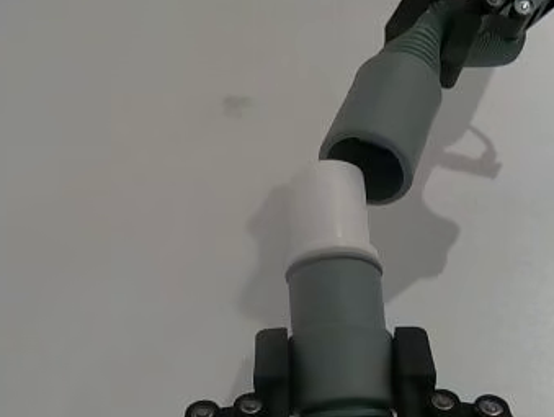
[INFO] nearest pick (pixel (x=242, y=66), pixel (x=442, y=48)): pixel (x=442, y=48)
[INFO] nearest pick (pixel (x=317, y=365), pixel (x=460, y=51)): pixel (x=317, y=365)
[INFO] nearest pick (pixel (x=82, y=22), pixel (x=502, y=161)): pixel (x=502, y=161)
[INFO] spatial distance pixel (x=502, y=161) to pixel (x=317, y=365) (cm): 19.0
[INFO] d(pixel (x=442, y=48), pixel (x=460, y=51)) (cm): 0.6
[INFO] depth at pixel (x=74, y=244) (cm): 31.2
